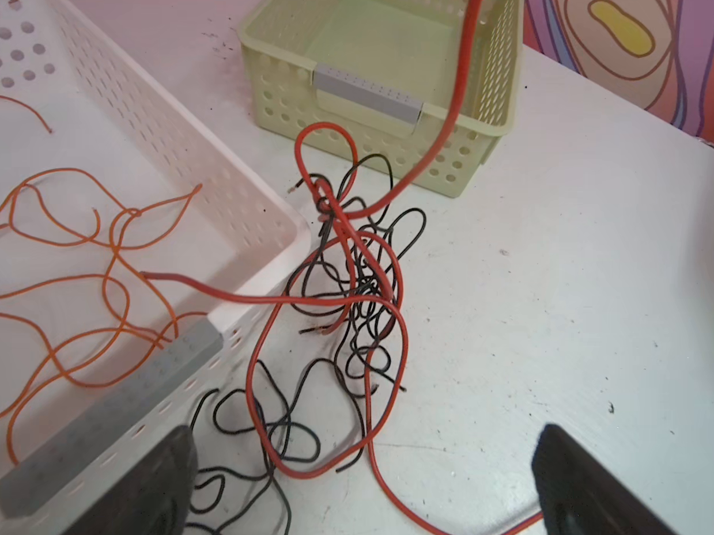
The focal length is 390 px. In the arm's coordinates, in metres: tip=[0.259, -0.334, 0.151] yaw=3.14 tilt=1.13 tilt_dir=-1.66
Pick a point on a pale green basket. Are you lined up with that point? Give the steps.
Pale green basket: pixel (348, 40)
Where the gripper would land if lowered straight down: (315, 505)
Gap right in the picture ~ 0.008 m
Gap up in the picture ~ 0.416 m
Picture right, in the arm's axes = (cos(yaw), sin(yaw)) = (cos(3.14), sin(3.14)) = (-1.000, 0.002)
Picture up, in the arm's axes = (-sin(yaw), cos(yaw)) = (-0.002, -1.000)
Move = gap right * picture right + gap up * picture up = 0.008 * (-1.000, 0.002) + 0.416 * (-0.002, -1.000) = (-0.009, -0.416) m
New position = tip + move = (0.259, -0.334) + (-0.009, -0.416) = (0.250, -0.750) m
Distance to move = sqrt((-0.009)**2 + (-0.416)**2) = 0.416 m
Lined up (within 0.02 m)? 0.416 >= 0.02, so no
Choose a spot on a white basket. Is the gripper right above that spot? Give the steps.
White basket: pixel (156, 158)
Where the gripper would land if lowered straight down: (315, 505)
Gap right in the picture ~ -0.136 m
Gap up in the picture ~ 0.205 m
Picture right, in the arm's axes = (cos(yaw), sin(yaw)) = (cos(3.14), sin(3.14)) = (-1.000, 0.002)
Picture up, in the arm's axes = (-sin(yaw), cos(yaw)) = (-0.002, -1.000)
Move = gap right * picture right + gap up * picture up = -0.136 * (-1.000, 0.002) + 0.205 * (-0.002, -1.000) = (0.136, -0.205) m
New position = tip + move = (0.259, -0.334) + (0.136, -0.205) = (0.395, -0.539) m
Distance to move = sqrt(0.136**2 + (-0.205)**2) = 0.246 m
Lined up (within 0.02 m)? 0.246 >= 0.02, so no
